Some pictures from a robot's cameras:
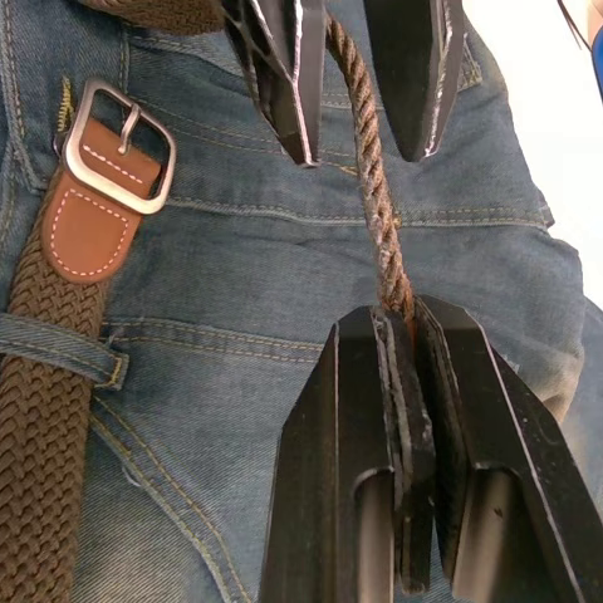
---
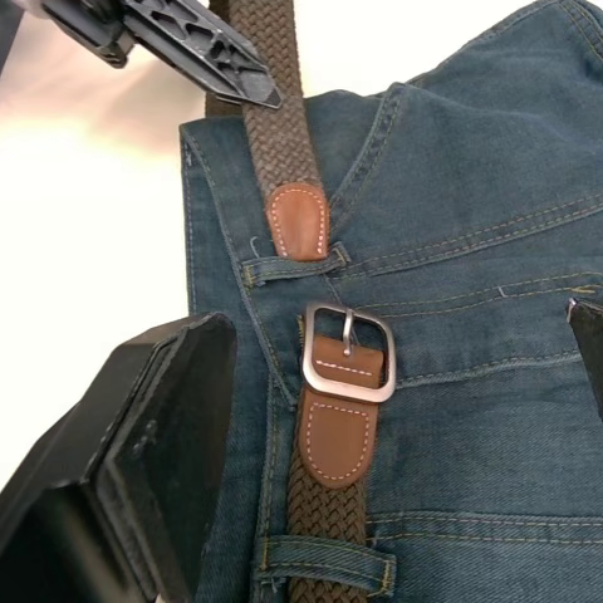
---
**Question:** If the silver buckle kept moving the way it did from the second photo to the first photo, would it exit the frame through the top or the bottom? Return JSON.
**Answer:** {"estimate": "the top"}

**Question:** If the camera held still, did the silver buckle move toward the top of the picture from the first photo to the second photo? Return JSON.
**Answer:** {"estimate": "no"}

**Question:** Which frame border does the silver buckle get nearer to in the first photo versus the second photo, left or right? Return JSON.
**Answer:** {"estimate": "left"}

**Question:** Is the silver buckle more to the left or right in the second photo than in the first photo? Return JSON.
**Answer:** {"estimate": "right"}

